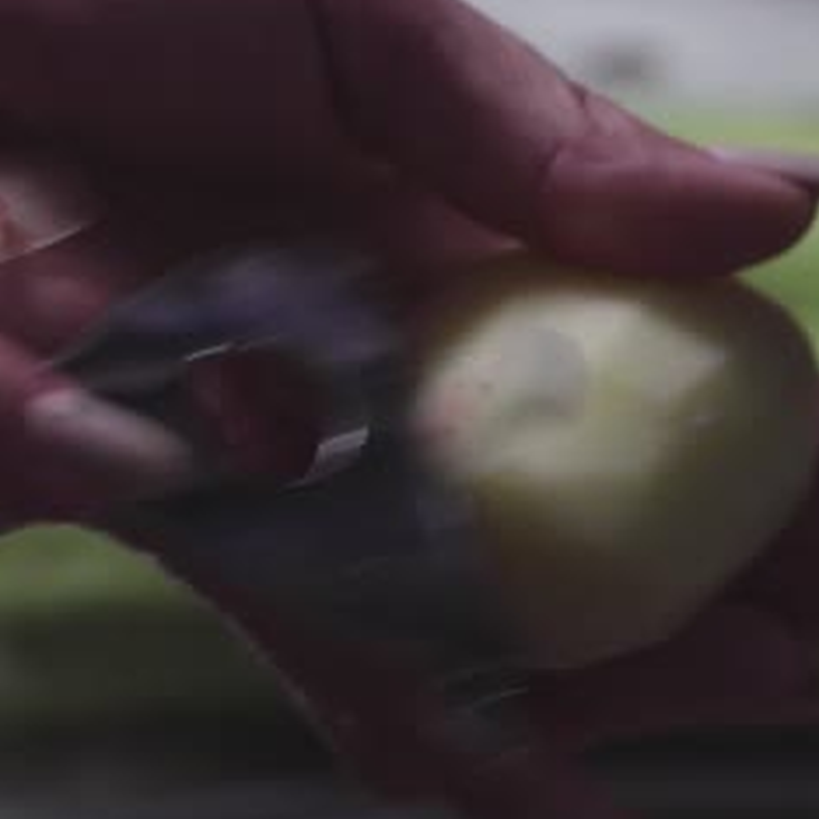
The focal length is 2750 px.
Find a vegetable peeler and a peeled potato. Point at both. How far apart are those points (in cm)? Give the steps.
Vegetable peeler: pixel (285, 526), depth ≈ 31.9 cm
Peeled potato: pixel (617, 442), depth ≈ 33.5 cm
Offset across the image ≈ 4.1 cm
Depth offset = 33.5 - 31.9 = 1.6 cm
Total distance = √(offset across the image² + depth offset²) = √(4.1² + 1.6²) = 4.4 cm
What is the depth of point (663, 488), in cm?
33.5
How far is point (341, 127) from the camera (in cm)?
36.6
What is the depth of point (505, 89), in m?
0.352
